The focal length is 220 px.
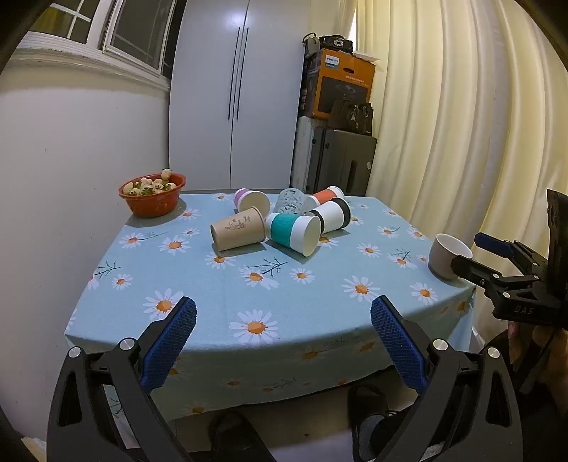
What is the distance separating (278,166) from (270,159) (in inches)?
3.48

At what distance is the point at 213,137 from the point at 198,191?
460mm

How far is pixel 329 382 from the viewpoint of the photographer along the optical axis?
0.370 m

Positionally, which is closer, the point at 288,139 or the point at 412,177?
the point at 412,177

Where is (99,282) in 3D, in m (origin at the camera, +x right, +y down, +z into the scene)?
(-0.312, 0.076, 0.266)

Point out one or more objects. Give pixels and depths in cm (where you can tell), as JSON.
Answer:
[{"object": "mug", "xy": [448, 255], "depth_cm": 34.8}, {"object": "purple-based cup", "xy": [251, 201]}, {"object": "black-banded cup", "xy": [332, 216], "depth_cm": 46.6}, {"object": "table", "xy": [220, 306], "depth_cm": 28.3}, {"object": "brown cup", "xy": [238, 229], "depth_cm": 37.6}, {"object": "glass", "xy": [291, 201]}]

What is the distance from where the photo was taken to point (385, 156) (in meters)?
1.255

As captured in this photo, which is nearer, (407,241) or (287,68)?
(407,241)

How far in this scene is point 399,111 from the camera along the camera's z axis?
1071 mm

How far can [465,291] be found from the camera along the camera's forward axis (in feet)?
1.139

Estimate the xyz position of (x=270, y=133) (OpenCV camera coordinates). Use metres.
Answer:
(-0.113, -0.819, 1.591)

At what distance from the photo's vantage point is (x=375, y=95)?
123.3 cm

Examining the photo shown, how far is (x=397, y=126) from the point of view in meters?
1.120

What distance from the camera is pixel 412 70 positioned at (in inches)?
33.55

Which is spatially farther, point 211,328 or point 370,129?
point 370,129

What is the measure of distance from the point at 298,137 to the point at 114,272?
5.434 ft

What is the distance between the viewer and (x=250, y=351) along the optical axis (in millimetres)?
237

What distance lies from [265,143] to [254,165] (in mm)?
199
